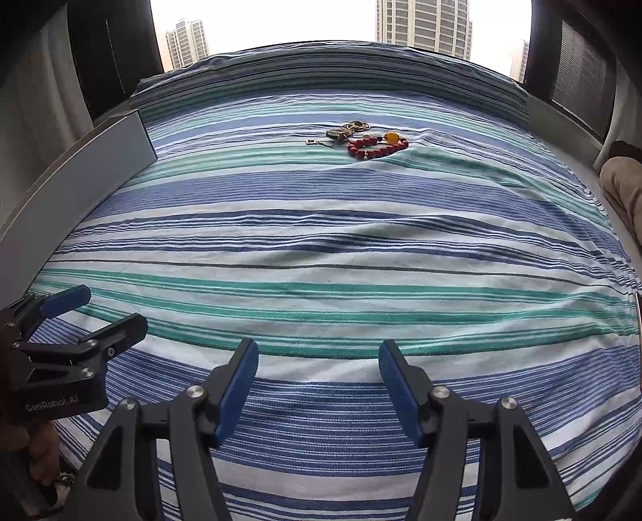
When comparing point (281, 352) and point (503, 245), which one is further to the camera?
point (503, 245)

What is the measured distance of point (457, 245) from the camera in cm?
16.7

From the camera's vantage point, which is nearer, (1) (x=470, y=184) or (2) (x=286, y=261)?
(2) (x=286, y=261)

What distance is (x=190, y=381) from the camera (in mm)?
121

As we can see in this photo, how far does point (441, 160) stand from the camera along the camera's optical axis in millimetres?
238

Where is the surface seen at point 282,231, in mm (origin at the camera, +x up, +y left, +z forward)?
(34, 27, 183)

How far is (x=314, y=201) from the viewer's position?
20.1 centimetres

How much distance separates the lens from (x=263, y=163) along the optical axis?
249mm

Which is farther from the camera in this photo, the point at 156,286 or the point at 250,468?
the point at 156,286

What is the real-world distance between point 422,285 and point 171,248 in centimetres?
19.8

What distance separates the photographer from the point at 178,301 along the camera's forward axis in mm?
153

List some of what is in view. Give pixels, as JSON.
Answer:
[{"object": "red bead bracelet", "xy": [377, 147]}]

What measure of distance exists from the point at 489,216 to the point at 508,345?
0.417ft

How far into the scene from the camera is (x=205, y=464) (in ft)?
0.150

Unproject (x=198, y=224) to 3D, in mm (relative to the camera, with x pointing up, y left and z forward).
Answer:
(46, 106, 197)

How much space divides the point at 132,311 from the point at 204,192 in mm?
140

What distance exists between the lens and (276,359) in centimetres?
12.9

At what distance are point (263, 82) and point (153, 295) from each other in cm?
58.0
